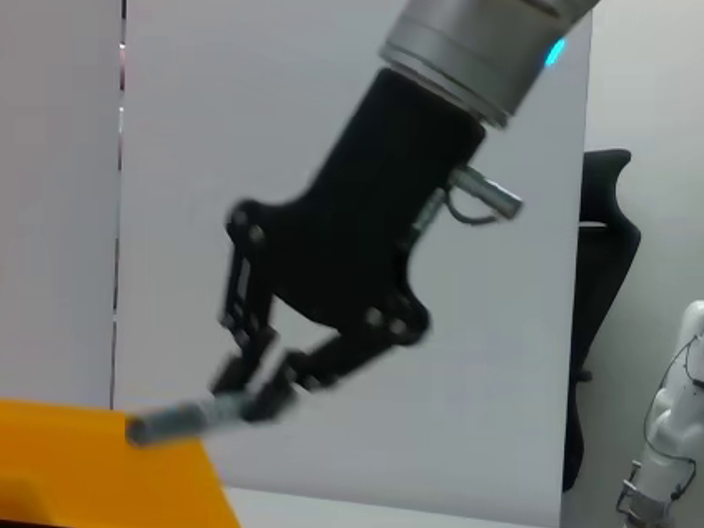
I'm trying to figure out if the point at (633, 420) or the point at (118, 107) is closer to the camera. Which?
A. the point at (633, 420)
B. the point at (118, 107)
B
From where this photo was taken, how far away is the point at (703, 380)?
A. 176.2 centimetres
B. 565.9 centimetres
C. 315.7 centimetres
D. 1014.2 centimetres
A
Quick one: depth of the point at (198, 475)?
A. 5.5 centimetres
B. 51.8 centimetres
C. 11.6 centimetres
D. 24.5 centimetres
B
Between the point at (175, 94) and the point at (703, 380), how far is it?
A. 121.7 centimetres
B. 65.4 centimetres
C. 35.1 centimetres
D. 226.6 centimetres
A
